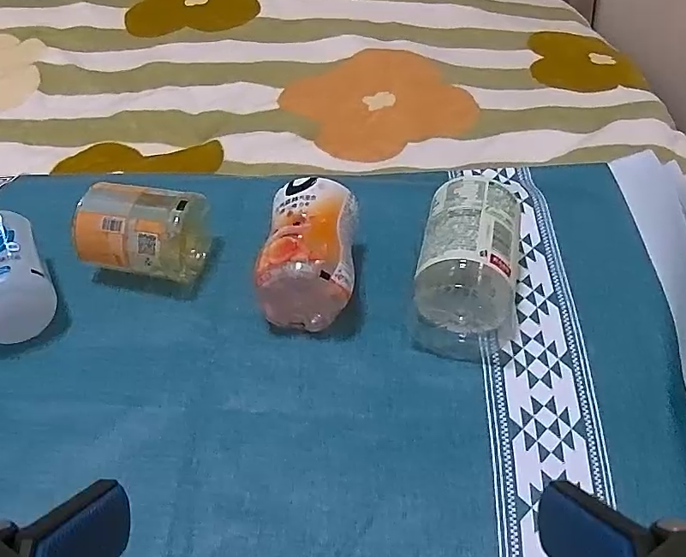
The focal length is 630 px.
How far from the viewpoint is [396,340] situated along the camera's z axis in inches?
15.86

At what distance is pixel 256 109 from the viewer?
36.16 inches

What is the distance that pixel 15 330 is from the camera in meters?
0.38

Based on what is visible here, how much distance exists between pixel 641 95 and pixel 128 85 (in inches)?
32.39

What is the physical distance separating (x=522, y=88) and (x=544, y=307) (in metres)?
0.64

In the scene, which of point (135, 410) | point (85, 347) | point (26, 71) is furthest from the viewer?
point (26, 71)

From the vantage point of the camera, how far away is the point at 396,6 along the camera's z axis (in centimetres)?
113.6

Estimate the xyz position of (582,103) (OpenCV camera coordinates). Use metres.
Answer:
(0.366, -0.273, 0.909)

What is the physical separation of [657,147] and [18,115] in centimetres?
97.5

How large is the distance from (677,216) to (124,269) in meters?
0.40

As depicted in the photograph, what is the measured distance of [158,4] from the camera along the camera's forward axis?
1.14 metres

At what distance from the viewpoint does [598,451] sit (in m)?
0.35

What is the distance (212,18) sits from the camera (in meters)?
1.09

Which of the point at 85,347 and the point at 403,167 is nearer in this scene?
the point at 85,347

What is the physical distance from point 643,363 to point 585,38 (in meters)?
0.91

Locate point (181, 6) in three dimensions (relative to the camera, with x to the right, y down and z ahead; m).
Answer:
(-0.306, -0.530, 1.127)

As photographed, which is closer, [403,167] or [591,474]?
[591,474]

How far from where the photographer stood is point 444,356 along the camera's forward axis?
0.39 meters

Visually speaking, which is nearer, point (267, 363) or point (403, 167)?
point (267, 363)

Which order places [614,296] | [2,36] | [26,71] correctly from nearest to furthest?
[614,296] < [26,71] < [2,36]

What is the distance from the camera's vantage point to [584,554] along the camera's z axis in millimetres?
106

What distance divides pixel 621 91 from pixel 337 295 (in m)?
0.78

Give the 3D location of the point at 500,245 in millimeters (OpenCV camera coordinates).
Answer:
(95, -21, 380)
